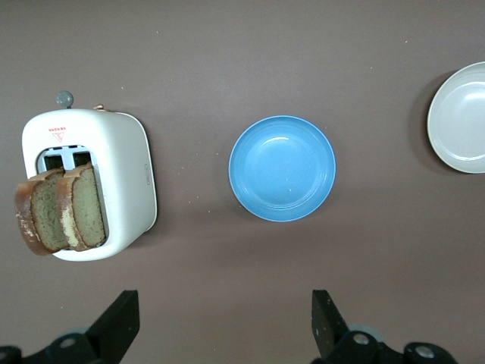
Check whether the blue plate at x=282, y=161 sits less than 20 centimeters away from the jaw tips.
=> No.
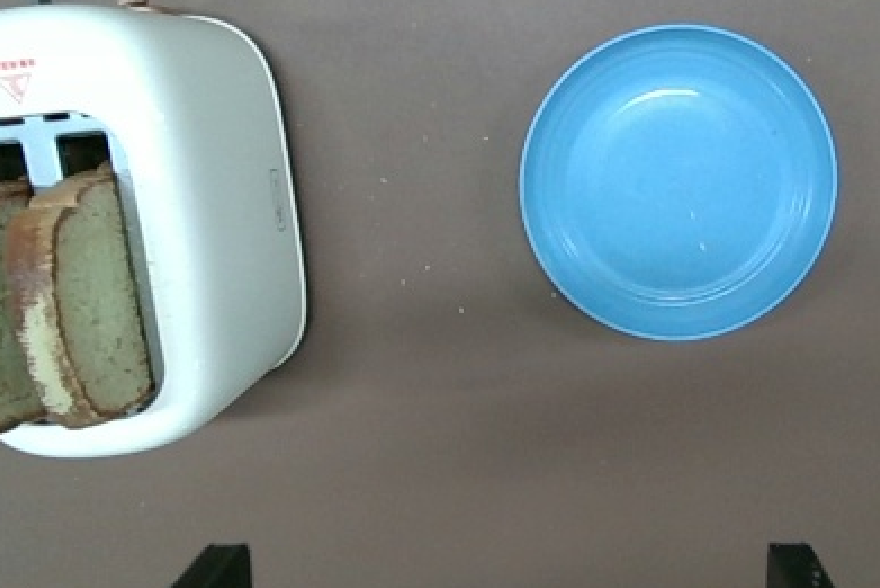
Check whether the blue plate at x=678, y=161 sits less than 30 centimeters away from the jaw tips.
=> No.
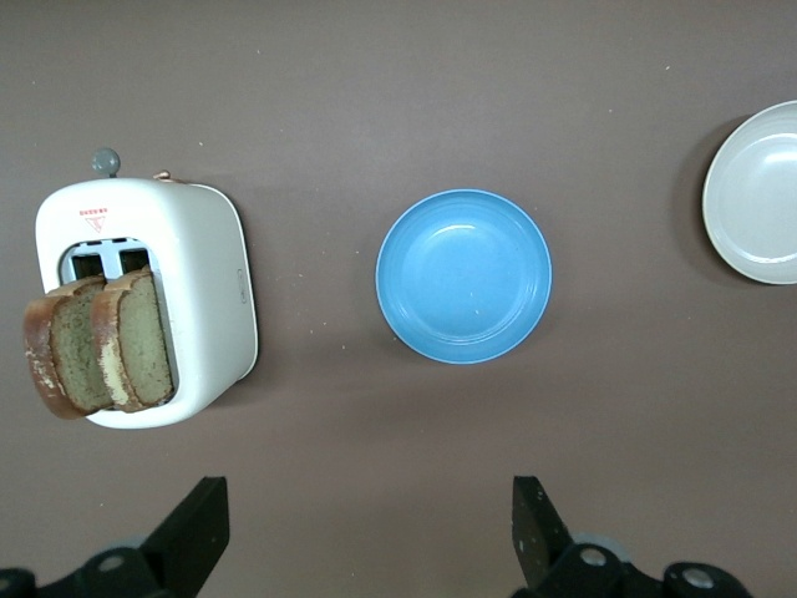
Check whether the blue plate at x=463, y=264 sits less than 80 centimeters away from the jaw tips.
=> Yes.
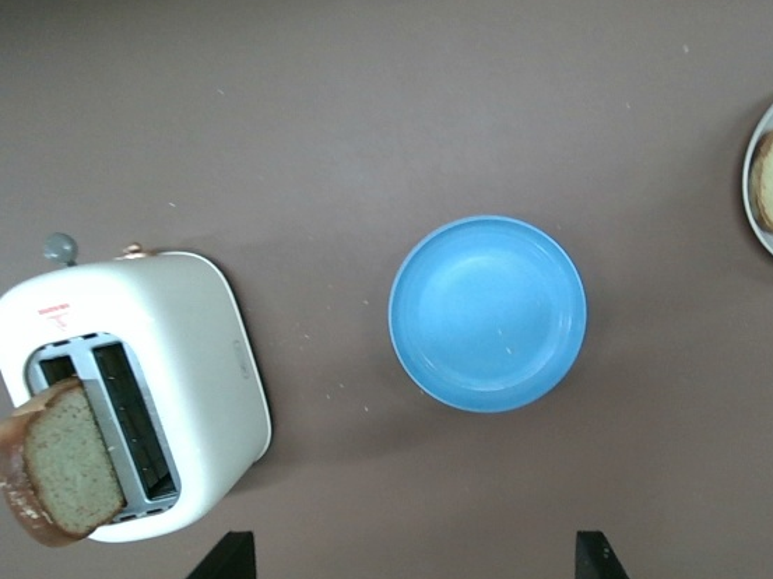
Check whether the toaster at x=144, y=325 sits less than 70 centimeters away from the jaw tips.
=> Yes.
